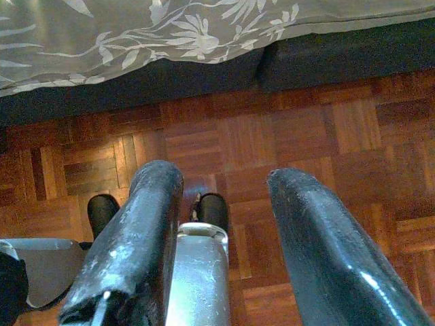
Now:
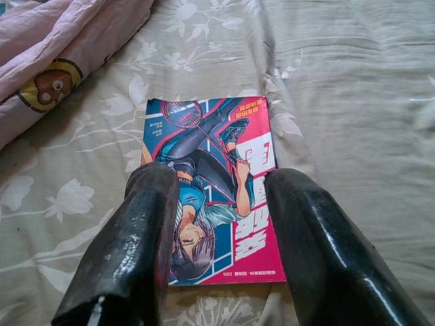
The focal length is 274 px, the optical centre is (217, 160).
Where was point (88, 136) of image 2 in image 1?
out of view
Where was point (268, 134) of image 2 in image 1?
out of view
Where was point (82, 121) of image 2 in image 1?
out of view
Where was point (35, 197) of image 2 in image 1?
out of view
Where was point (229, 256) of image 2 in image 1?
out of view
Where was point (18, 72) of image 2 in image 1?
out of view
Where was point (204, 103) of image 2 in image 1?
out of view
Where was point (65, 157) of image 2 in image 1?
out of view
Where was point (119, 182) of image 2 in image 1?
out of view
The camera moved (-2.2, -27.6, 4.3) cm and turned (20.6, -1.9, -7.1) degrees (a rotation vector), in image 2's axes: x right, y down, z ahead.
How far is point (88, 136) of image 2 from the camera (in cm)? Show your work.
Match in image 1: out of view, so can't triangulate
Depth by eye ≈ 28.3 cm
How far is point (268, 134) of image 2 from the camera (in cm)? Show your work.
Match in image 1: out of view, so can't triangulate
Depth by eye ≈ 27.2 cm
